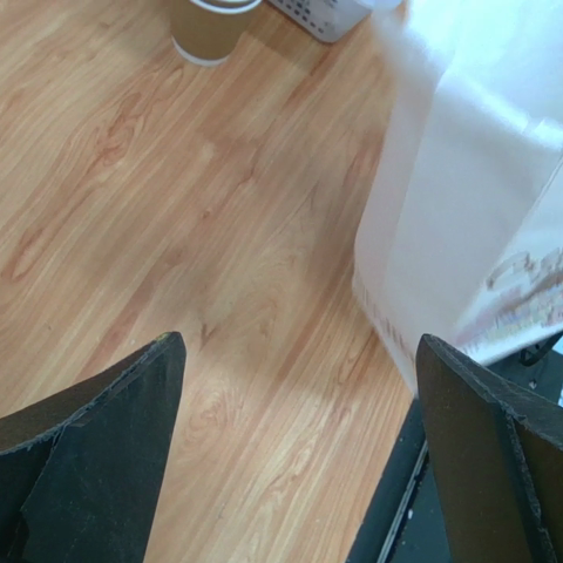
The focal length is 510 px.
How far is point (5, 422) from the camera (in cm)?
8.5
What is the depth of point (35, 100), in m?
0.445
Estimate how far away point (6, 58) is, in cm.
44.5
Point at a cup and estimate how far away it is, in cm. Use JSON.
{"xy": [210, 22], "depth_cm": 44.3}
